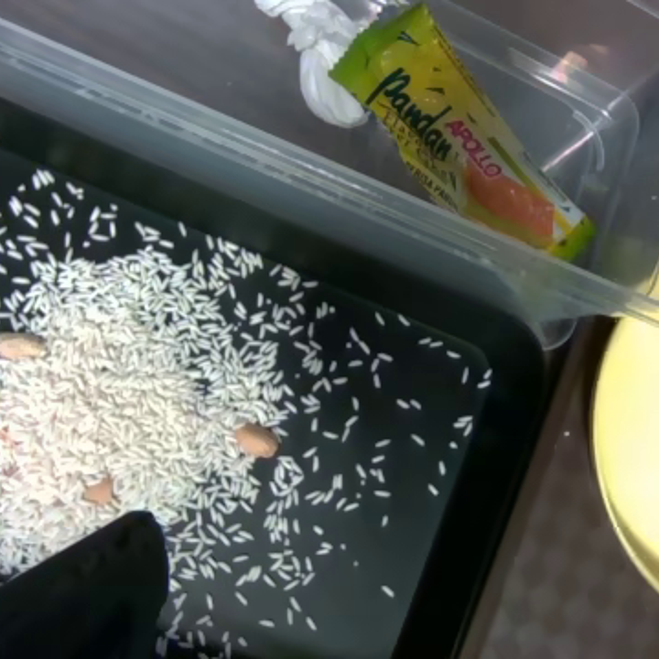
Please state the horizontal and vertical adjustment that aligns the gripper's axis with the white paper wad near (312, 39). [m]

Left 0.043 m / up 0.072 m.

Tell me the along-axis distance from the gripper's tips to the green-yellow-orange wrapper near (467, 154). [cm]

Approx. 19.4 cm.

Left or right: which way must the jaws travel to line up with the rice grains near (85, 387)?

Left.

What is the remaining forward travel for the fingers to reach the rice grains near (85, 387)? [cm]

Approx. 13.6 cm.

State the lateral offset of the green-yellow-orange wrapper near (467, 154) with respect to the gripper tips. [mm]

Right 23 mm.

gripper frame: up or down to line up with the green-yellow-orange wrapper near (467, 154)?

Up.

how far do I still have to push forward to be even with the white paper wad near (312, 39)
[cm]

Approx. 20.9 cm.

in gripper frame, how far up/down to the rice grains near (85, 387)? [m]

Down 0.055 m.

